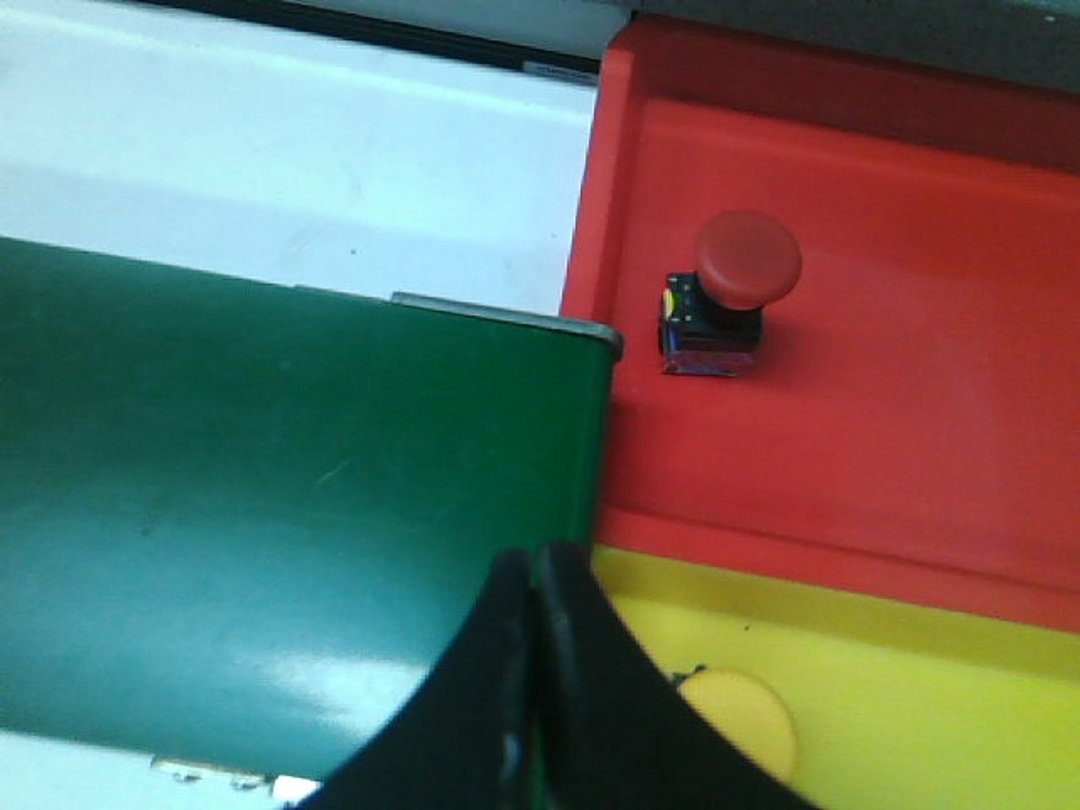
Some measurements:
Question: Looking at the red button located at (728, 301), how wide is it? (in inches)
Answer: 1.5 in

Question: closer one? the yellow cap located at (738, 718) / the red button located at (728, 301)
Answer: the yellow cap

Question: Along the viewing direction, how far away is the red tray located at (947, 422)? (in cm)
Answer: 35.5 cm

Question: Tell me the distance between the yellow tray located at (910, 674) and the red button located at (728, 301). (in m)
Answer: 0.156 m

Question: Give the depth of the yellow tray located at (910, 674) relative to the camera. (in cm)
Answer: 31.2 cm

